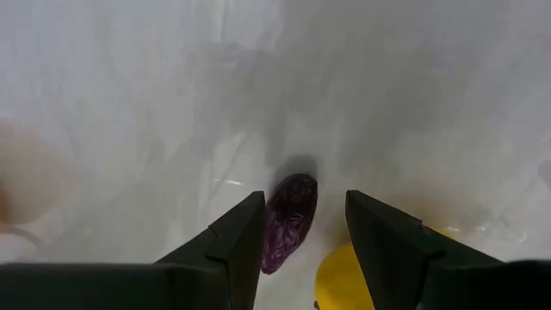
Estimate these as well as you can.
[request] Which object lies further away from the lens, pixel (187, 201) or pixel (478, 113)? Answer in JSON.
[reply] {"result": "pixel (187, 201)"}
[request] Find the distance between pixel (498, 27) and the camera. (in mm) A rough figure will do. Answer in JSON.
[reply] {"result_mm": 90}
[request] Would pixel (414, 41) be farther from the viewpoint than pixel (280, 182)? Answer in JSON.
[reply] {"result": false}
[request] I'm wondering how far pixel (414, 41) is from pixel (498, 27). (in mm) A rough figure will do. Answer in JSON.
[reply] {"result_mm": 26}
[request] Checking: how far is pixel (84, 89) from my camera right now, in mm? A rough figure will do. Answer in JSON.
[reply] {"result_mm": 113}
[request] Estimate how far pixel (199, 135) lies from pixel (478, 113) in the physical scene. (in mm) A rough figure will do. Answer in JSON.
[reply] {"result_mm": 111}
